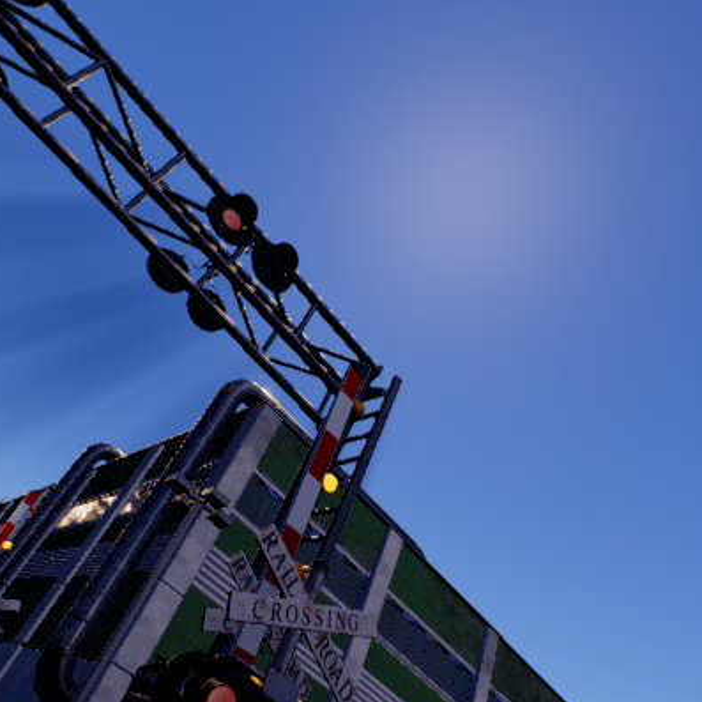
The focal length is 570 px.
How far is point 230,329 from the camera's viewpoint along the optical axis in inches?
322

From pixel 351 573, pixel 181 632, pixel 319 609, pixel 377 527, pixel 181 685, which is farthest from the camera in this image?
pixel 377 527

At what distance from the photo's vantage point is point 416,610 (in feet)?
78.2

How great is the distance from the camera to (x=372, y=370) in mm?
9103

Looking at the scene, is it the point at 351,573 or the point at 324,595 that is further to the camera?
the point at 351,573

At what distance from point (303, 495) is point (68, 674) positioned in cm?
1303

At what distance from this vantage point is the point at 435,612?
2474 centimetres

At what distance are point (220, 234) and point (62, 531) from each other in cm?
2589

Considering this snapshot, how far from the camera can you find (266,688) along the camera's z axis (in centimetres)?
481

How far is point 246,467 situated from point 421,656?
1179 cm

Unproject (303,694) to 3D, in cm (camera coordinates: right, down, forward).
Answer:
(-56, 392, 611)

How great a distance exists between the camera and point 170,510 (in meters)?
17.9

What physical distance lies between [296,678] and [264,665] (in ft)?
44.6

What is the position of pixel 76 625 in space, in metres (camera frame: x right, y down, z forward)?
(-7.72, 7.73, 14.65)

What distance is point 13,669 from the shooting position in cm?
1829

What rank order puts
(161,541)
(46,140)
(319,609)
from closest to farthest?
(319,609) < (46,140) < (161,541)

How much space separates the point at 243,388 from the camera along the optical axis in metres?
21.6

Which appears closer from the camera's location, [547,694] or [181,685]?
[181,685]

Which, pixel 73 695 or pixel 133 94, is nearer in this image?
pixel 133 94

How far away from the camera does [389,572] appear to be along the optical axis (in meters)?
23.1

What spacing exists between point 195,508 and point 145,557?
3.48 metres

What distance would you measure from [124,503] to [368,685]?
12598 mm

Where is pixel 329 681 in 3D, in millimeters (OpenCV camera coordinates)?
(-226, 3303, 5374)
